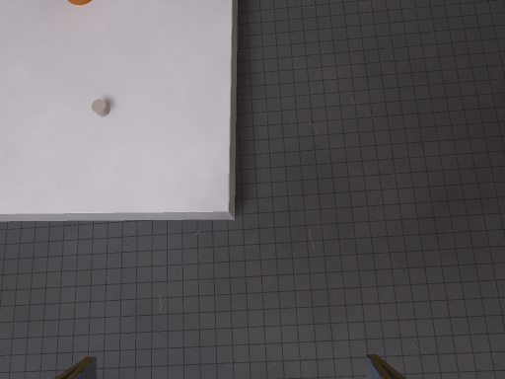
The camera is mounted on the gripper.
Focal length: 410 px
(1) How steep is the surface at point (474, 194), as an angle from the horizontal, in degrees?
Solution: 0
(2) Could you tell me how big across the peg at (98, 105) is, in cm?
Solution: 0.9
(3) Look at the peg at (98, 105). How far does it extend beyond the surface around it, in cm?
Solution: 0.6
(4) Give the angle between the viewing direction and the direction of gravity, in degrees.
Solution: 14
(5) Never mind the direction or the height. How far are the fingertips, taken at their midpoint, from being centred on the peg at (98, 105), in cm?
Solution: 16.3
